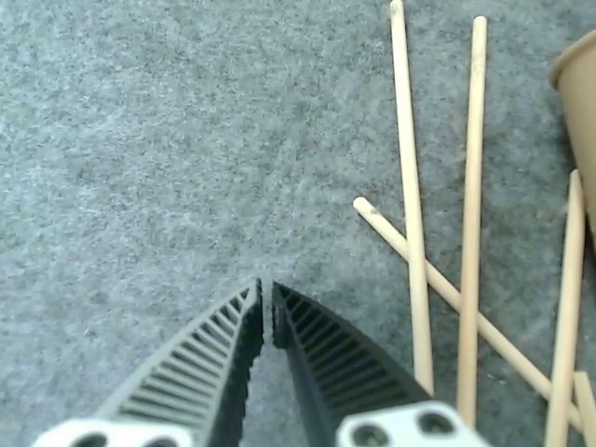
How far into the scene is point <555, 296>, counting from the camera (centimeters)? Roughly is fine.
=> Roughly 15 centimeters.
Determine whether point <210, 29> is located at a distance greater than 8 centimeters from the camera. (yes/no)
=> Yes.
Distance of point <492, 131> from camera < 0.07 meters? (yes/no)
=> No.
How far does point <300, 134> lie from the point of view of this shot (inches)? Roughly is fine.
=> Its depth is about 6 inches.
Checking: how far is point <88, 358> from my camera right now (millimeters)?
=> Roughly 141 millimeters.
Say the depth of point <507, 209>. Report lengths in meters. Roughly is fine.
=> I'd estimate 0.16 meters.
